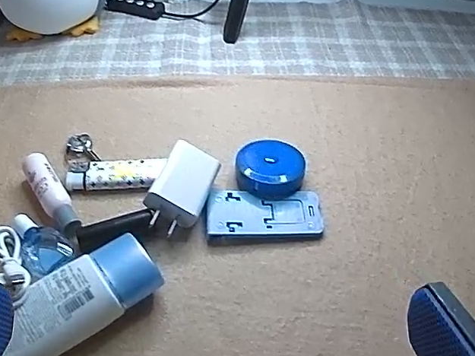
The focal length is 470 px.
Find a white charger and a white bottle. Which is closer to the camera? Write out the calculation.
White charger: pixel (178, 195), depth ≈ 29.7 cm
White bottle: pixel (81, 297), depth ≈ 24.4 cm
Compare the depths: 24.4 < 29.7
Closer to the camera: white bottle
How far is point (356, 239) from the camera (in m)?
0.30
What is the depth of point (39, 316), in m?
0.24
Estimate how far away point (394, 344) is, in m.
0.25
